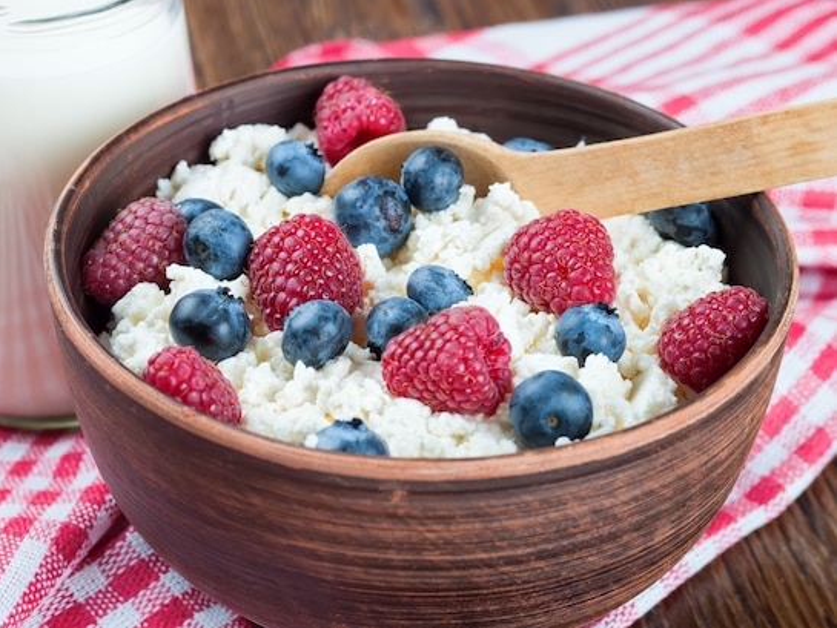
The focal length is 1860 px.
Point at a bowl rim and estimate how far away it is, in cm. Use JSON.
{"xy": [387, 464], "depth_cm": 31.6}
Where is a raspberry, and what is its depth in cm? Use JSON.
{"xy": [450, 363], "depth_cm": 33.7}
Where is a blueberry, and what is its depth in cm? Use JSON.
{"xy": [550, 409], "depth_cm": 33.4}
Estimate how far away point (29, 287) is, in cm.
42.7
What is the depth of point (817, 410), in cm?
44.2
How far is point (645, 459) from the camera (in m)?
0.33
